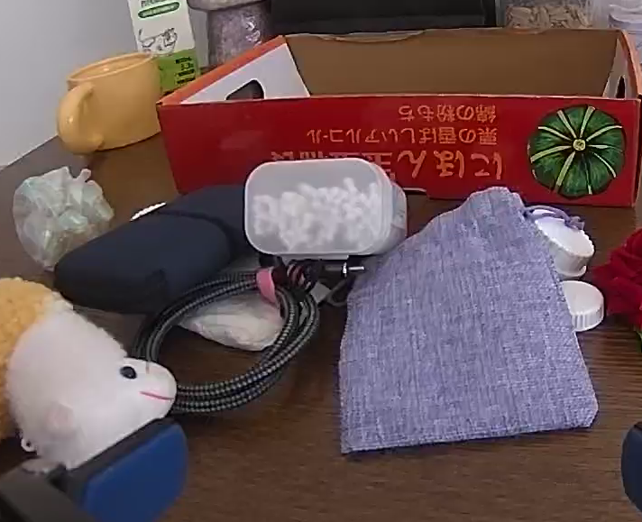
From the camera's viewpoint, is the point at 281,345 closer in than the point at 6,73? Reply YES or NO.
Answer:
YES
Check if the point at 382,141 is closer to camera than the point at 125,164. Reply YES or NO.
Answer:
YES
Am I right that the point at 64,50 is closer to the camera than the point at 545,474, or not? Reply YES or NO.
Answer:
NO
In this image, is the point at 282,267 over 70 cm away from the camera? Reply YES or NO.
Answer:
NO
